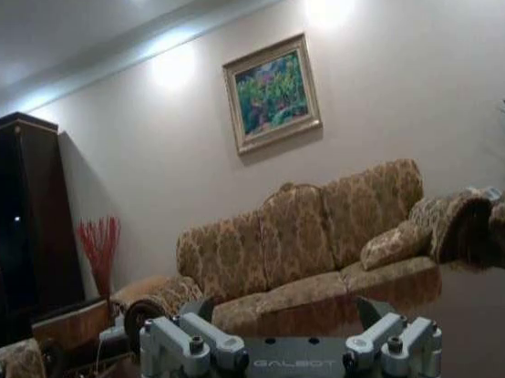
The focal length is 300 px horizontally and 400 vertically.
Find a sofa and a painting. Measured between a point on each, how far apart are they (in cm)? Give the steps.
Sofa: pixel (312, 247), depth ≈ 234.6 cm
Painting: pixel (273, 92), depth ≈ 275.2 cm
Gap in the image plane ≈ 108.1 cm
Depth gap = 275.2 - 234.6 = 40.6 cm
Straight-line distance = √(gap in the image plane² + depth gap²) = √(108.1² + 40.6²) = 115.5 cm
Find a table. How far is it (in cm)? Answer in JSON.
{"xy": [485, 321], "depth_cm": 74.1}
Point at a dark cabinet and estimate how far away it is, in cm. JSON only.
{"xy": [16, 220], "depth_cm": 265.1}
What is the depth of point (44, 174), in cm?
280.2
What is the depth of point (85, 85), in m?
3.04
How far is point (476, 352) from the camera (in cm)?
63.1
